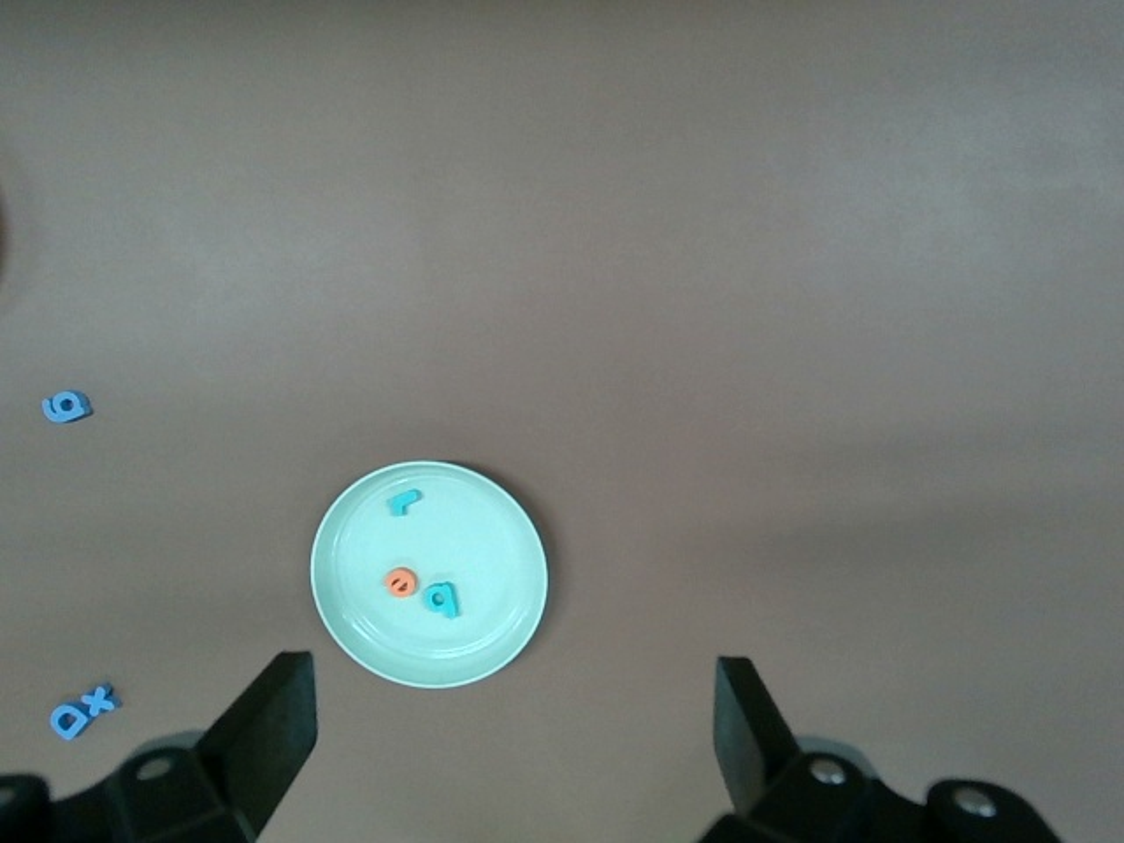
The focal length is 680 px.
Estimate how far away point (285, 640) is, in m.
0.60
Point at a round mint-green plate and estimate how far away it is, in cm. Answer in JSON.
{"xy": [466, 534], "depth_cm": 57.8}
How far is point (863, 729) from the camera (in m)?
0.60
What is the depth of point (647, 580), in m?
0.59
